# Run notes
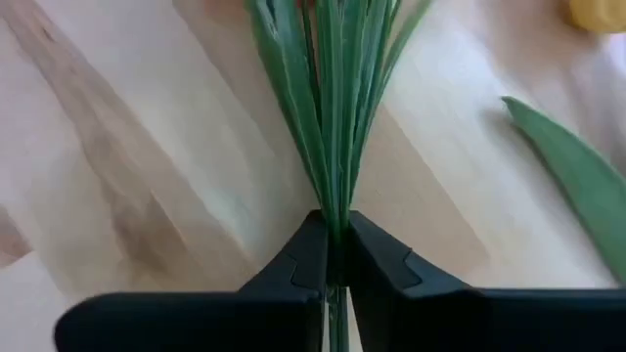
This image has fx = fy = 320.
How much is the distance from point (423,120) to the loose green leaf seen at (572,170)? Somewhere around 0.057 metres.
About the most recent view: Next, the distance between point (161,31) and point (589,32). Around 0.177 metres.
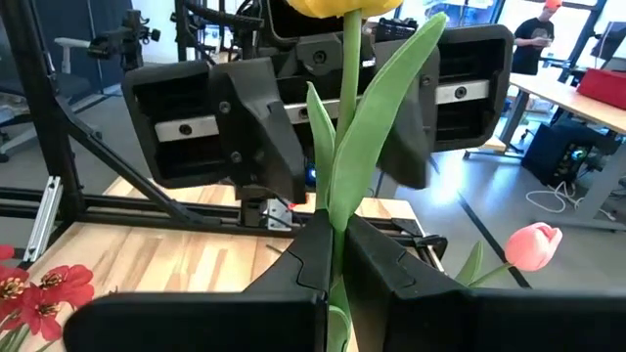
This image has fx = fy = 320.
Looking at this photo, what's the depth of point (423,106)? Looks like 0.145 metres.
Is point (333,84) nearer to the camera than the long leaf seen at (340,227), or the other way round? Going with the long leaf seen at (340,227).
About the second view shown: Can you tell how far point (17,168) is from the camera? Maybe 2.130 metres.
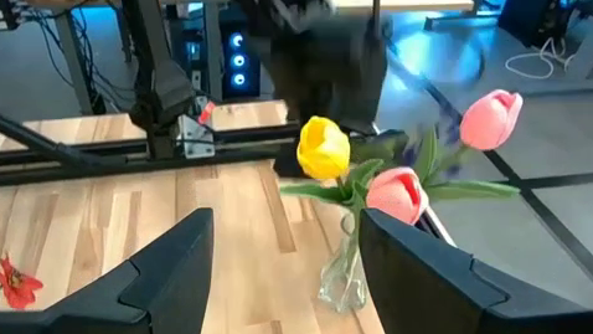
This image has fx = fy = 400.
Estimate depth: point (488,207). It's roughly 1.899 metres from the lens.
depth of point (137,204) Around 0.613 metres.
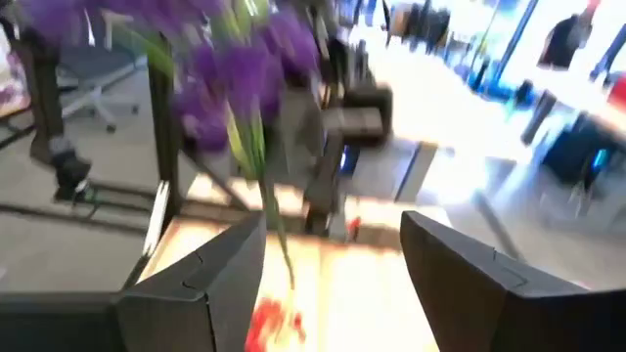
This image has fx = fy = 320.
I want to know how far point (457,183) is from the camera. The depth is 2.848 metres.
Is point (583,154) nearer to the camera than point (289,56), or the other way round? Point (289,56) is closer.
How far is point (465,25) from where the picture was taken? Roughly 4.041 metres from the viewpoint.
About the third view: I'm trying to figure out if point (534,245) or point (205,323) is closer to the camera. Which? Point (205,323), by the look of it.
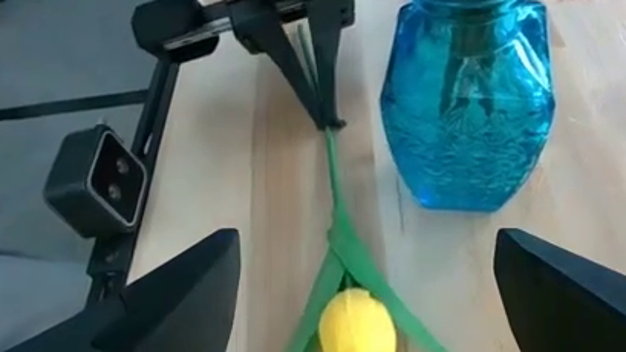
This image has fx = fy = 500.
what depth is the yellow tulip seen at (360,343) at 0.194 metres or so.
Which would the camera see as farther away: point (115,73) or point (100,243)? Point (115,73) is further.
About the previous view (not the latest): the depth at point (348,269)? It's roughly 0.755 metres from the lens.
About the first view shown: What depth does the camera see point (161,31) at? I'd estimate 0.124 metres.
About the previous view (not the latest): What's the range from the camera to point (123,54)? About 2.652 metres from the camera.
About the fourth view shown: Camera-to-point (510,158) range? Somewhere near 1.491 metres.
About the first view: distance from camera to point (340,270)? Estimated at 0.093 metres.
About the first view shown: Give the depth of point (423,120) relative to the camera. Its depth is about 0.124 metres.
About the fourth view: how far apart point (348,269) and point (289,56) Straight line: 0.615 metres.
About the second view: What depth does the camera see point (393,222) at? Approximately 0.752 metres.
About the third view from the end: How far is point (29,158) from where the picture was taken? The camera is 0.644 metres from point (29,158).
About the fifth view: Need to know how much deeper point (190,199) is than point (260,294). Estimated 0.048 metres.
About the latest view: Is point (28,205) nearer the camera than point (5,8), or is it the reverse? Point (28,205) is in front.
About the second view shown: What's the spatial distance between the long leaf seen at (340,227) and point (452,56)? 0.119 metres or so.
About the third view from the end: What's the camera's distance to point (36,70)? 2.498 metres from the camera.
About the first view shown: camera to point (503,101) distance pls Estimated at 0.127 metres.
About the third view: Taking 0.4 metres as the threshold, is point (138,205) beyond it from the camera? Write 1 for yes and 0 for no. 1
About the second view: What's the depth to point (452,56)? Depth: 0.162 metres.
